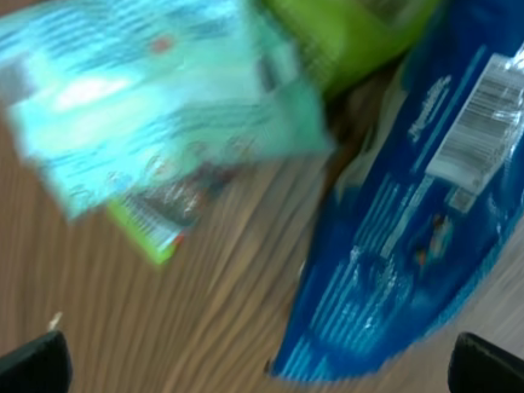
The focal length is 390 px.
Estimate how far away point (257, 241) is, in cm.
21.4
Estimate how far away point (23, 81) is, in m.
0.136
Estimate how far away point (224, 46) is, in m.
0.123
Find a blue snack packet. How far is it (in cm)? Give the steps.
Position in the image: (426, 203)
Edges: (380, 142), (515, 220)
Size in pixels = √((515 - 380)² + (220 - 142)²) = 156 px
True size ≈ 5.0 cm
Depth = focal length · true size / size in pixels = 390 · 5.0 / 156 = 12.5 cm
